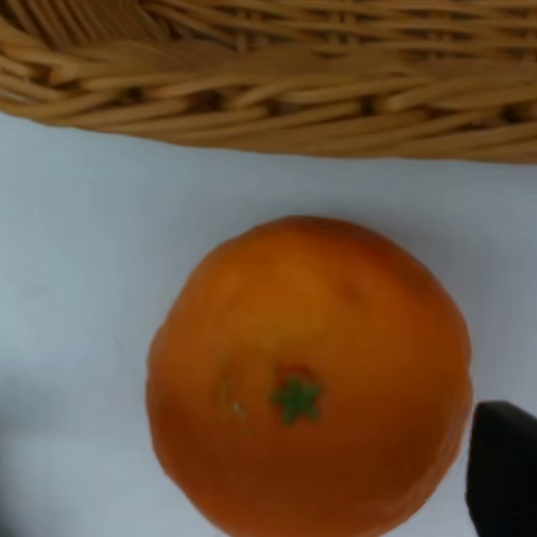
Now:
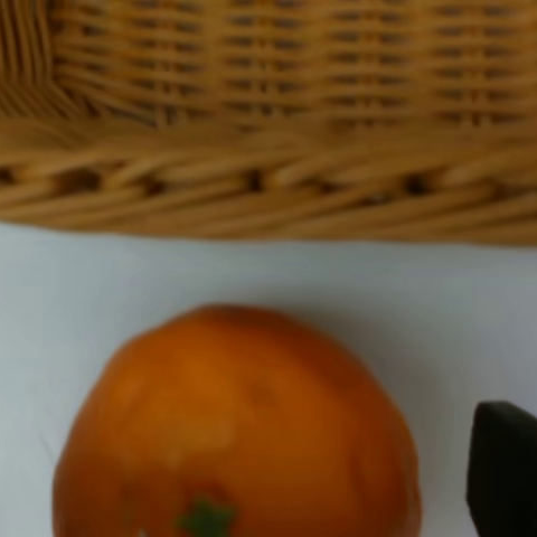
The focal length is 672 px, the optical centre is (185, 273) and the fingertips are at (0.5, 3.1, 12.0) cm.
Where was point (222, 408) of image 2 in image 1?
[314, 303]
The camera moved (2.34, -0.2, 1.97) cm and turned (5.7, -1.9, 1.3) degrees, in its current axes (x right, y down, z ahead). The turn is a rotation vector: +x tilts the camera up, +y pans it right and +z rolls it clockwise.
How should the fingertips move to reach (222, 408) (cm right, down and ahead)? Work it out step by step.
In image 1: (314, 303)
Lens distortion: small
Without the rotation = (314, 303) rotated by (-5.7, 1.9, -1.3) degrees = (340, 368)
Shift in x = 340 - 222 = 118 px
Pixels from centre = 340 - 185 = 155 px
Depth = (focal length * move right - pixels from centre * move ahead) / shift = (672 * 2.34 - 155 * 1.97) / 118 = (1572.48 - 305.35) / 118 = 1267.13 / 118 = 10.7 cm
Right of the camera = (x - centre x) * depth / focal length = (222 - 185) * 10.7 / 672 = 0.6 cm
Down from the camera = (y - centre y) * depth / focal length = (408 - 273) * 10.7 / 672 = 2.1 cm
From the fingertips = (right, down, depth) - fingertips = (0.6, 2.1, 10.7) - (0.5, 3.1, 12.0) = (0.1, -1.0, -1.3) cm
Would closing now pinch that exact spot? maybe
